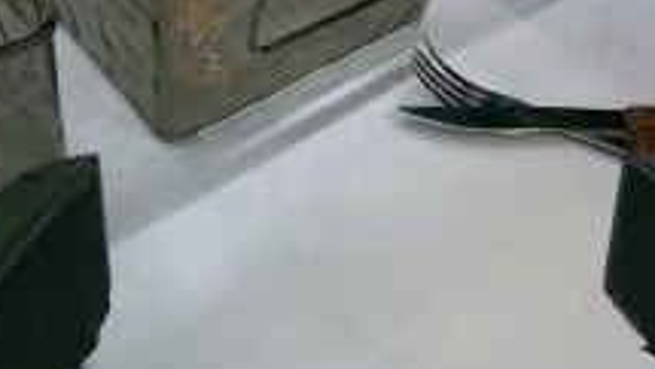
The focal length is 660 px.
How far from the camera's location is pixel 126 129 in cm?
24.8

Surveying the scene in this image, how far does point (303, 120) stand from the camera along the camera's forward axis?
0.879 ft

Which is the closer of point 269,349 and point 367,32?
point 269,349

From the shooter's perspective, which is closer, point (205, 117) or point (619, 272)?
point (619, 272)

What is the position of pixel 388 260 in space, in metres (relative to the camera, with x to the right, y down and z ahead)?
(0.021, 0.027, 0.237)

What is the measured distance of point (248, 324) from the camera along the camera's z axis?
0.21 m

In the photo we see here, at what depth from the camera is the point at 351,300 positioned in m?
0.23

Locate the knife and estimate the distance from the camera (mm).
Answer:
(528, 117), 283 mm

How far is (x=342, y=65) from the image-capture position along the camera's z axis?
0.950ft

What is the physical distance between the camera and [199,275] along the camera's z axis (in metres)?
0.22

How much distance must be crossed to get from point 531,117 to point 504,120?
0.043 ft

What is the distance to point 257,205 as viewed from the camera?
0.787 feet

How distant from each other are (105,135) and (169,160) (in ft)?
0.09

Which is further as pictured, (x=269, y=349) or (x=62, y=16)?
(x=62, y=16)

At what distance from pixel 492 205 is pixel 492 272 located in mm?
30

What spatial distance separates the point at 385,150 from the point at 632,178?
17.6 cm

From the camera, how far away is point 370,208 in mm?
249

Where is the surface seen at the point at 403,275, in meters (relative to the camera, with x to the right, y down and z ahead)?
(0.026, 0.032, 0.235)
